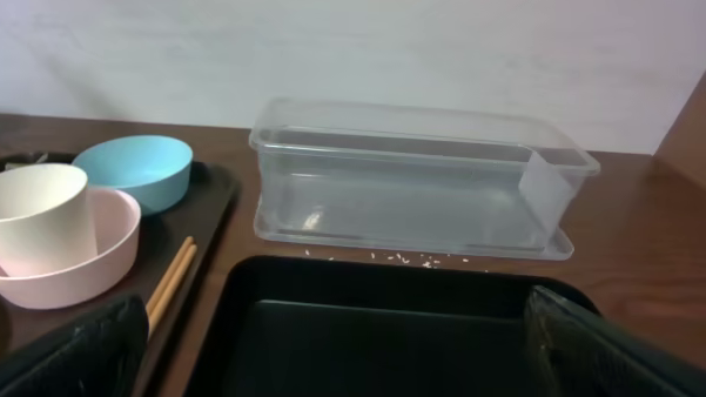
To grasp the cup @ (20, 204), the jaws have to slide left.
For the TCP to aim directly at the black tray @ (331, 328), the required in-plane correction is 0in to the right and 6in down.
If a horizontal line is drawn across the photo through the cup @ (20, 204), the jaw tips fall below it.
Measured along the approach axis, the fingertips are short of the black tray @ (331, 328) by 6in.
